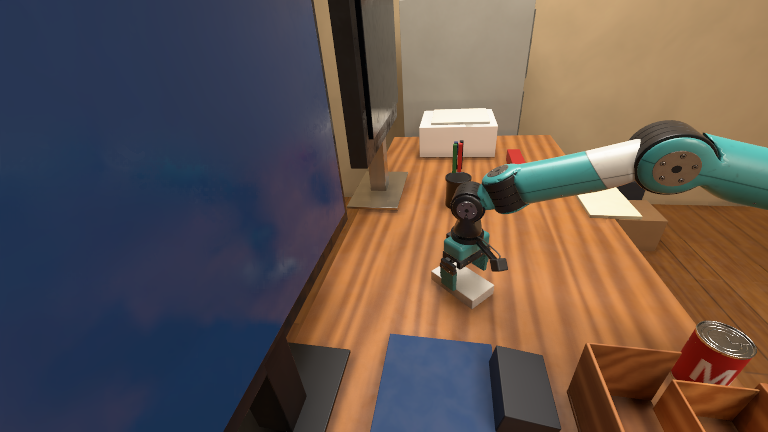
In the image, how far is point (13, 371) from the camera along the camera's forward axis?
0.540 feet

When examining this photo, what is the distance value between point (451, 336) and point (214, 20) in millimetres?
632

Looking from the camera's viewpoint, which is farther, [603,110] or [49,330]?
[603,110]

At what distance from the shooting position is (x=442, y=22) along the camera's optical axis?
1.507 metres

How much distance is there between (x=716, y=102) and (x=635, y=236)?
1006mm

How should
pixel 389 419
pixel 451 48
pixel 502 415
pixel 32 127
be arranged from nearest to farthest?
1. pixel 32 127
2. pixel 502 415
3. pixel 389 419
4. pixel 451 48

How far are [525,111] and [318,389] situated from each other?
7.394 ft

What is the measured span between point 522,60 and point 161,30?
1640 mm

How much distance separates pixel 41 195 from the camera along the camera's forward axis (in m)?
0.173

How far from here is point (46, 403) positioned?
17.9 centimetres

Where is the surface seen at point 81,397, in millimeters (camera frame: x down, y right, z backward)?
(110, -184, -196)

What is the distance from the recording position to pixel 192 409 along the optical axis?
284mm

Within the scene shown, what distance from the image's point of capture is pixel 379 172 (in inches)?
45.85

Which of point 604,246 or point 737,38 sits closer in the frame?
point 604,246

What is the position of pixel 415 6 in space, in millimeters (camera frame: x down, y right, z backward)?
(-970, 146, -1494)

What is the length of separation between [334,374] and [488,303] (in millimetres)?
365

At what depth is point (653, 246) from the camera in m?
1.953

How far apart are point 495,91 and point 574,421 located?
148.4 cm

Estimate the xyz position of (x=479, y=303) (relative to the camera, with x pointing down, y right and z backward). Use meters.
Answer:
(0.197, 0.215, -0.725)

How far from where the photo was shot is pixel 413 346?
2.074 ft

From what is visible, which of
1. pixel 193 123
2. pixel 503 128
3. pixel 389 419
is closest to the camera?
pixel 193 123

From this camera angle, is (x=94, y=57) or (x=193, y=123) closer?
(x=94, y=57)

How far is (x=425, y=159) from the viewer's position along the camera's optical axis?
4.846 feet
